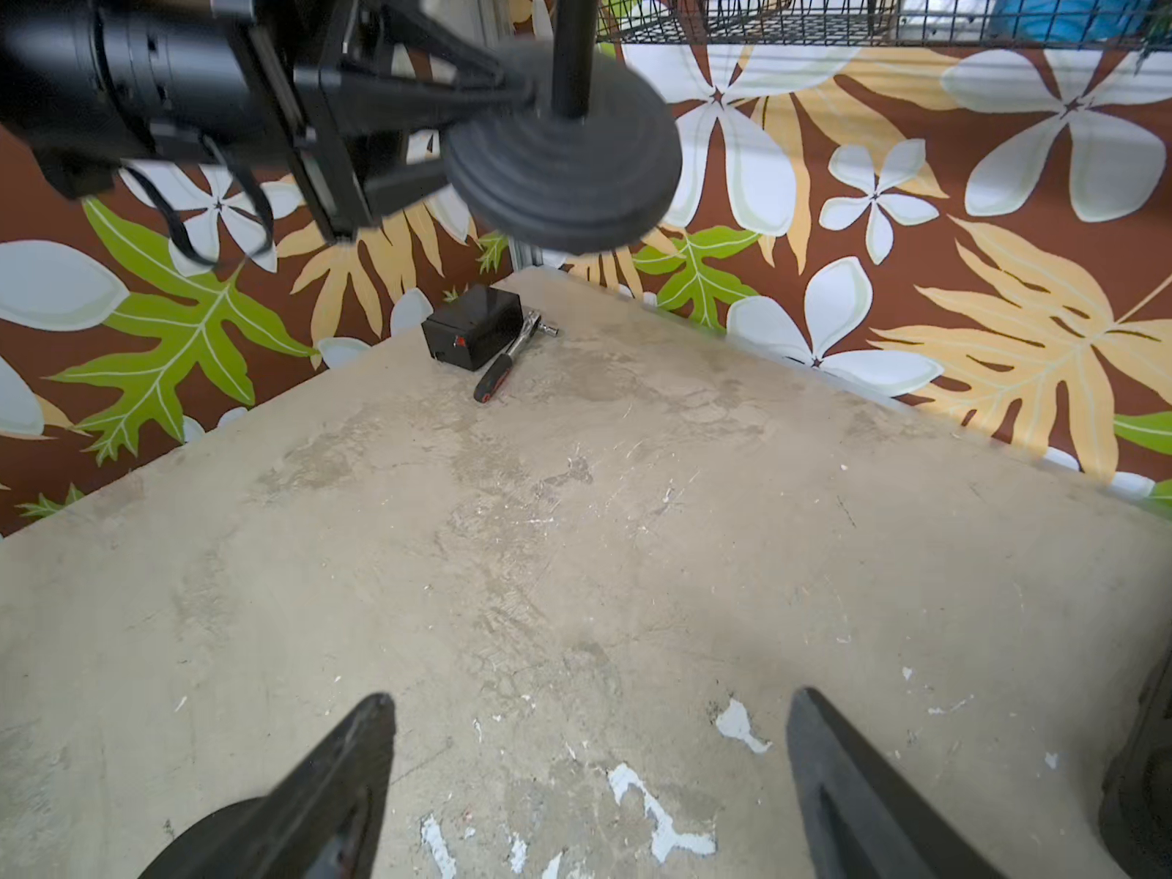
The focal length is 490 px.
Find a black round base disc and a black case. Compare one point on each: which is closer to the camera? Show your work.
Black round base disc: pixel (573, 184), depth ≈ 20.5 cm
Black case: pixel (475, 324), depth ≈ 55.9 cm
Depths: 20.5 < 55.9
Closer: black round base disc
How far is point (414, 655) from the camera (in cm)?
33.7
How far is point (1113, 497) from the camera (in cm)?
38.8
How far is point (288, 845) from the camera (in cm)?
6.4
